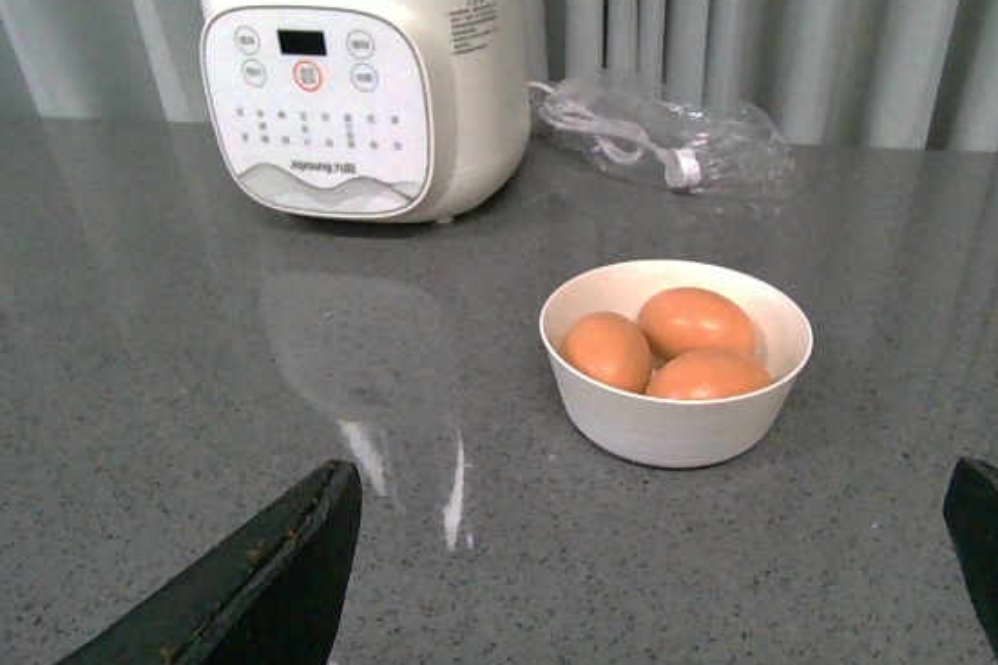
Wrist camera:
axial distance tip to the white bowl at 667,433	5.7 in
gripper lateral delta to the egg at 696,319	right 1.7 in
fingertip advance needed to reach the egg at 696,319	8.3 in
TCP lateral offset to the white bowl at 667,433	right 1.0 in
